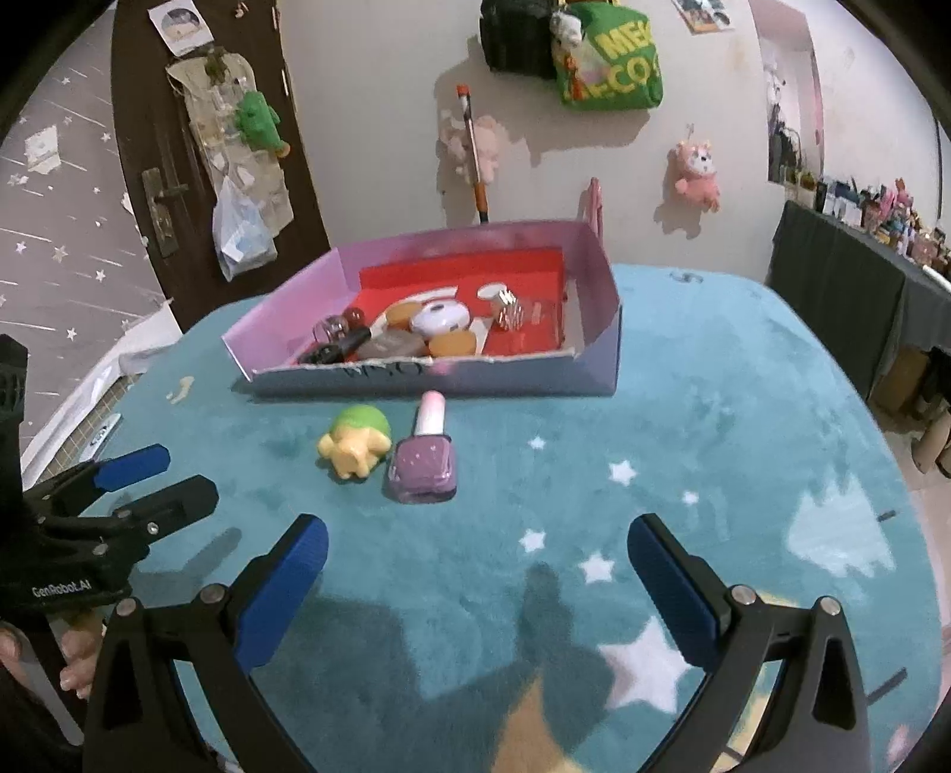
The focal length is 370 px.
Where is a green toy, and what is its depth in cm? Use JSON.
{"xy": [358, 441], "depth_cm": 19.9}
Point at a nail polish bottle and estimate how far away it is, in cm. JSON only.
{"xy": [421, 473], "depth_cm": 18.8}
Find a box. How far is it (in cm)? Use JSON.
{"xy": [265, 342], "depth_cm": 30.9}
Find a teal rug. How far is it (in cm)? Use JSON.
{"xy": [490, 629], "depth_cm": 13.8}
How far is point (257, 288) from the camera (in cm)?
98.7
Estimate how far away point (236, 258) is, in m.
0.782
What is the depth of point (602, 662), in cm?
11.7
